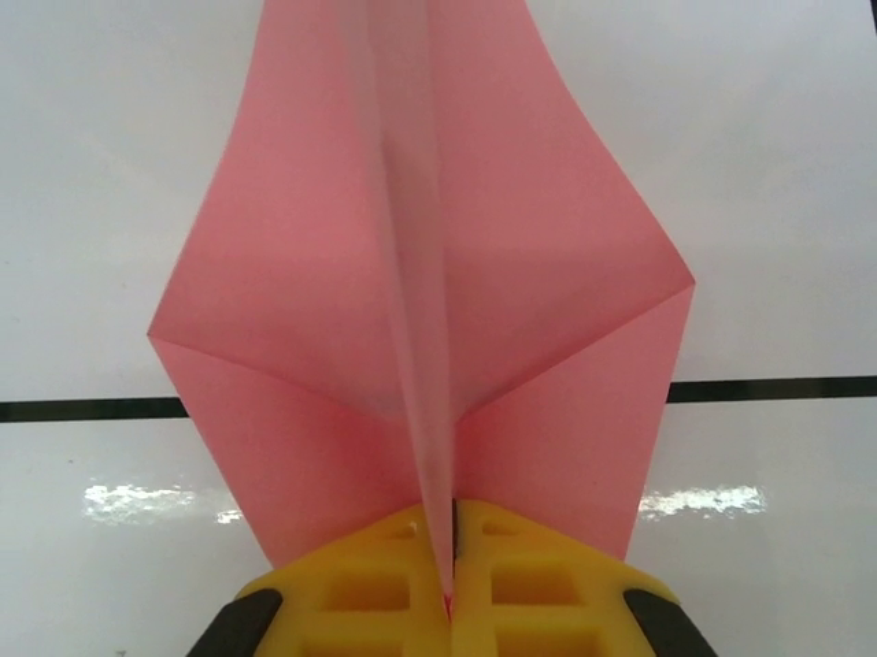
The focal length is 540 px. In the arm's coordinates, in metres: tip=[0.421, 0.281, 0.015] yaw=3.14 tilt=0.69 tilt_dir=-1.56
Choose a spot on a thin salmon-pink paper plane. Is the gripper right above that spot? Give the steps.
Thin salmon-pink paper plane: pixel (428, 297)
Going straight down, the gripper lands at: (450, 533)
Offset right in the image ≈ -0.003 m
Offset up in the image ≈ 0.042 m
Image right, in the arm's axes = (cos(yaw), sin(yaw)) = (cos(3.14), sin(3.14)) = (-1.000, 0.002)
Image up, in the arm's axes = (-sin(yaw), cos(yaw)) = (-0.002, -1.000)
Move = offset right * image right + offset up * image up = -0.003 * (-1.000, 0.002) + 0.042 * (-0.002, -1.000) = (0.003, -0.042) m
New position = tip + move = (0.421, 0.281) + (0.003, -0.042) = (0.424, 0.239) m
Length of the move = sqrt(0.003^2 + (-0.042)^2) = 0.042 m
Lined up (within 0.02 m)? 0.042 >= 0.02, so no
